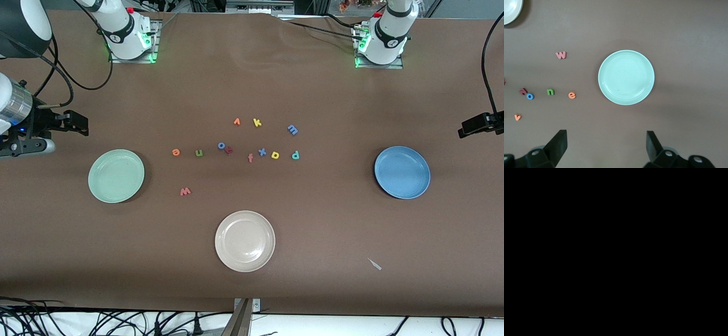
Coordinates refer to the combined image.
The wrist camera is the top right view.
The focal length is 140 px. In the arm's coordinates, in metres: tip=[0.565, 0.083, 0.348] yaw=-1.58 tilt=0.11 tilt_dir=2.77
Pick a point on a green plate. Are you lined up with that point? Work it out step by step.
Green plate: pixel (626, 77)
Going straight down, the gripper lands at: (616, 80)
Gap right in the image ≈ 0.036 m
Gap up in the image ≈ 0.011 m
Image right, in the arm's axes = (cos(yaw), sin(yaw)) = (cos(-1.58), sin(-1.58)) = (-0.009, -1.000)
Image up, in the arm's axes = (-sin(yaw), cos(yaw)) = (1.000, -0.009)
Move = gap right · image right + gap up · image up = 0.036 · (-0.009, -1.000) + 0.011 · (1.000, -0.009) = (0.011, -0.036) m
New position = tip + move = (0.565, 0.083) + (0.011, -0.036) = (0.576, 0.047) m
Distance to move = √(0.011² + (-0.036)²) = 0.038 m
Lined up (within 0.02 m)? 0.038 ≥ 0.02, so no
